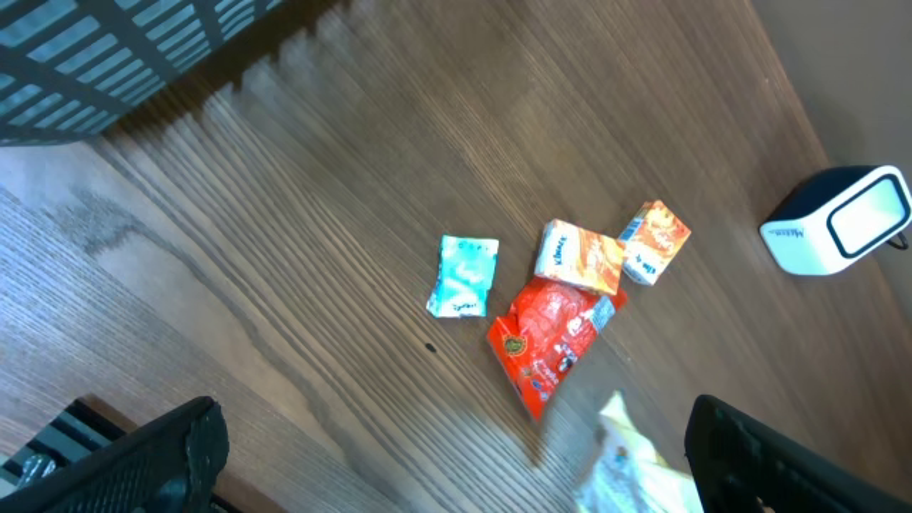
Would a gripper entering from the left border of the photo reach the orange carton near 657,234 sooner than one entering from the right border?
No.
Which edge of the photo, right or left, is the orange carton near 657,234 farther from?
Left.
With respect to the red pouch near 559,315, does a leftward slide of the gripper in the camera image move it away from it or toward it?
Away from it.
